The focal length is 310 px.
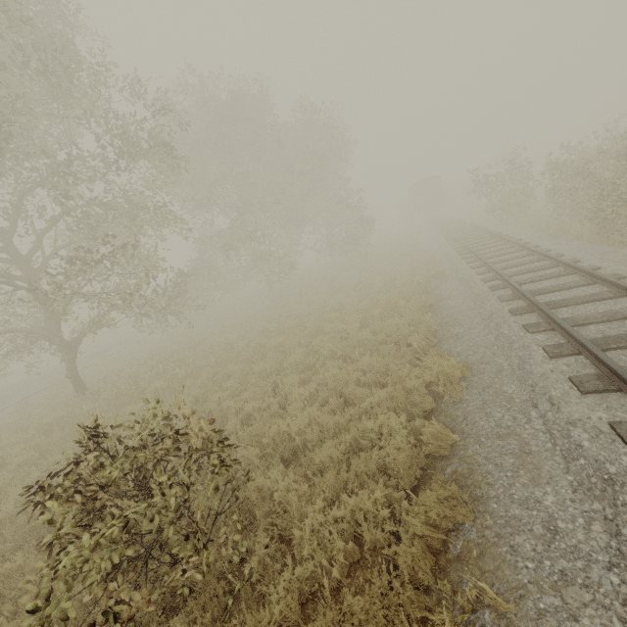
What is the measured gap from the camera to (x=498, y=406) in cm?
469

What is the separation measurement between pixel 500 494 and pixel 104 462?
4453mm

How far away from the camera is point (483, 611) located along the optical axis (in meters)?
2.69

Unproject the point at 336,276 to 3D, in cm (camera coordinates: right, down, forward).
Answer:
(154, -246, 2095)

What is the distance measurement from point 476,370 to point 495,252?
30.9 ft

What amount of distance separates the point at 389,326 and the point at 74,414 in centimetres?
1072

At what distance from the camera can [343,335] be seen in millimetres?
10336

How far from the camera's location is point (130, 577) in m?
3.16

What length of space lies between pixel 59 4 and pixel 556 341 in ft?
60.6

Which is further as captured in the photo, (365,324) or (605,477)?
(365,324)

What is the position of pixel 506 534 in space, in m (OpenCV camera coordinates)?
(1.87, 2.15, 3.05)

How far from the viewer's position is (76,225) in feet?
35.2

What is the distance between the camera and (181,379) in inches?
421

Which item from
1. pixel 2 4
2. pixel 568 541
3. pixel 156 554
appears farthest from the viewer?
pixel 2 4

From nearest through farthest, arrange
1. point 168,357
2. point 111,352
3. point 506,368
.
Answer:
1. point 506,368
2. point 168,357
3. point 111,352

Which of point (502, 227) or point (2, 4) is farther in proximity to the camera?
point (502, 227)

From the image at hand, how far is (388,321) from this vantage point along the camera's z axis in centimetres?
1009

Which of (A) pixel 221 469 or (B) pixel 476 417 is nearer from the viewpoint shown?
(A) pixel 221 469

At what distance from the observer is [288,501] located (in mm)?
4789

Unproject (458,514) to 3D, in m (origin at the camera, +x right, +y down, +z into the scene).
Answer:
(1.60, 2.21, 3.44)

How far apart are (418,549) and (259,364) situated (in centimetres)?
726

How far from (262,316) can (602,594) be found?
14435 mm

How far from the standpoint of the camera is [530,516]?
3102 millimetres
